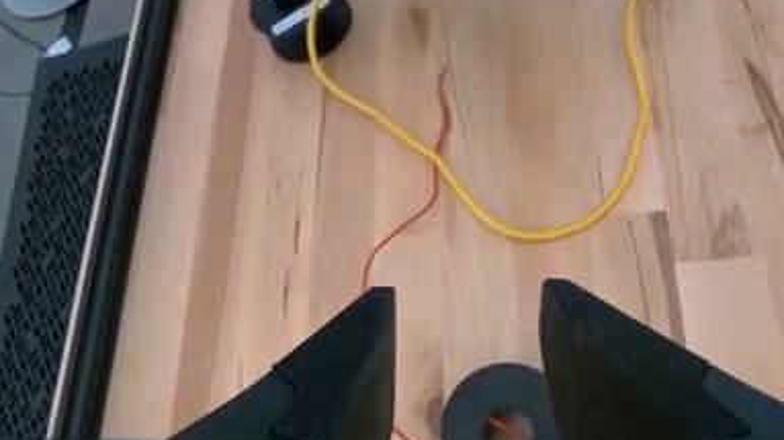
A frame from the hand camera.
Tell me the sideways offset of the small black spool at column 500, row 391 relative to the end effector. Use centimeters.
I'd say 3.3 cm to the right.
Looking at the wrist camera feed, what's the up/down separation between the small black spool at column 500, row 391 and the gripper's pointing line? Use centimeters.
Shift 14.6 cm down to line up.
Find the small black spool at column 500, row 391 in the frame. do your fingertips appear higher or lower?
The fingertips are higher in the frame.
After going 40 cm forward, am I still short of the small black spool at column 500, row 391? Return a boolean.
False
